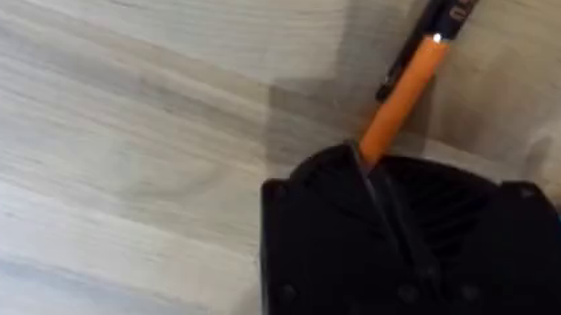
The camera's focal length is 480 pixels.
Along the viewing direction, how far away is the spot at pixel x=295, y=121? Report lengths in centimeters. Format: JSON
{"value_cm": 20.0}
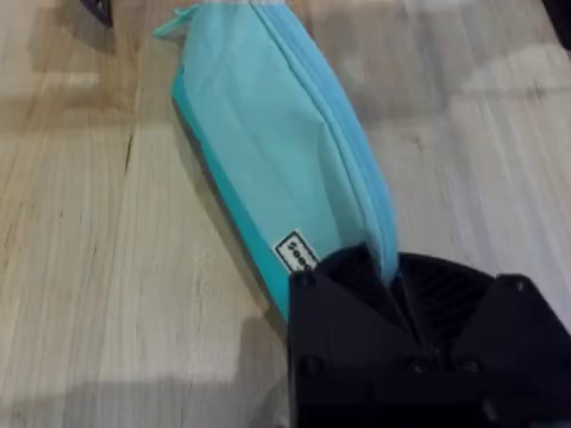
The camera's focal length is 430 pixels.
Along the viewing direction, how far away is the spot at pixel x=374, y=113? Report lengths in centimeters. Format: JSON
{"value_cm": 33.6}
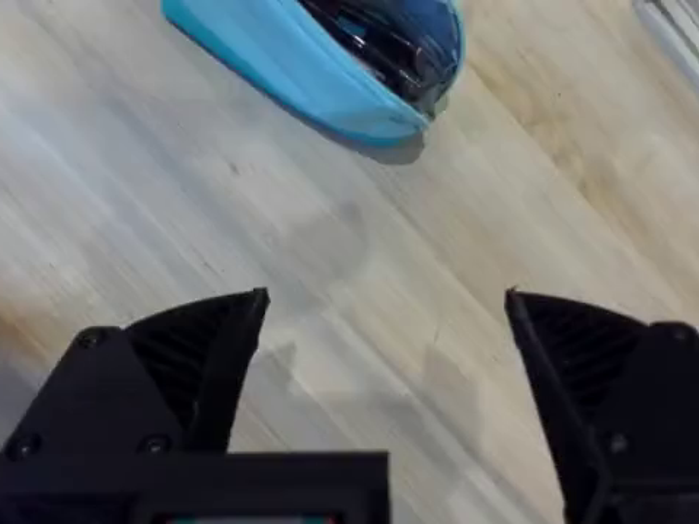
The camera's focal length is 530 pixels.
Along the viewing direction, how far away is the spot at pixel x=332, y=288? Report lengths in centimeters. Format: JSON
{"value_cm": 40.8}
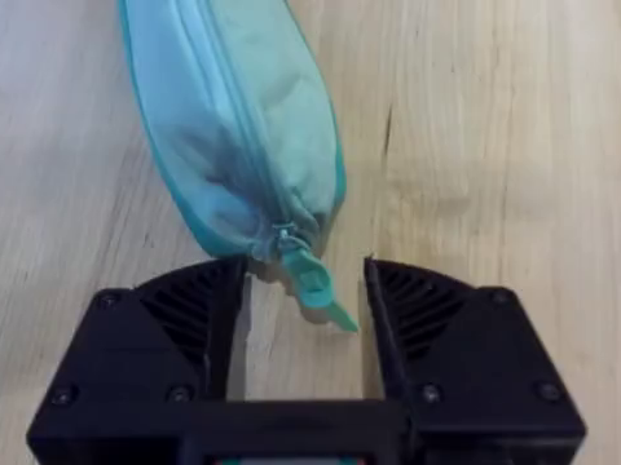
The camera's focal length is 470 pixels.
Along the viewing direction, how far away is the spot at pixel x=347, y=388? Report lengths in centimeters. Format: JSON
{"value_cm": 21.7}
